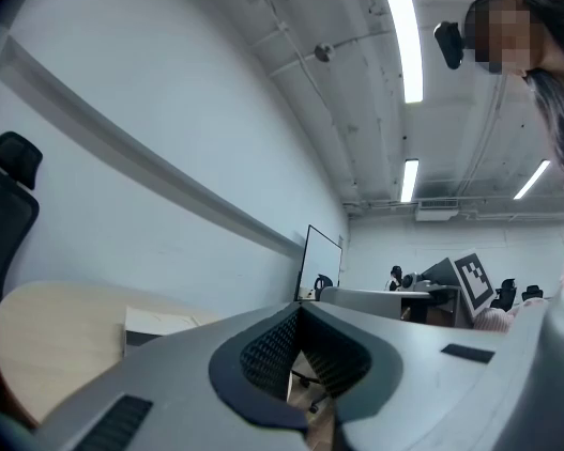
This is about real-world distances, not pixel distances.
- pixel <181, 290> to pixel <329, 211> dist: 2.41 m
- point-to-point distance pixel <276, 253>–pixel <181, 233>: 1.04 m
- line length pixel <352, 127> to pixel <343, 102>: 0.43 m
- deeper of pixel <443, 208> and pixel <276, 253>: pixel <443, 208>
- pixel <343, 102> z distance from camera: 1.73 m
